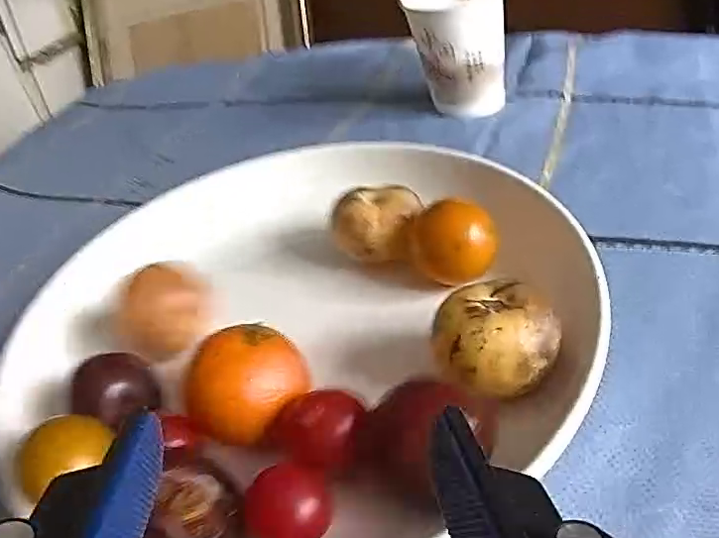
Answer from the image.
width of the tan-orange fruit seen at (245, 370)?
a. 1.9 centimeters b. 4.2 centimeters

b

Estimate depth: the white plate.
a. 69.3 centimeters b. 34.0 centimeters c. 141.6 centimeters

b

Which one is deeper in the image, the tomato seen at (290, 499) or the tan-orange fruit seen at (245, 370)?
a. the tomato b. the tan-orange fruit

b

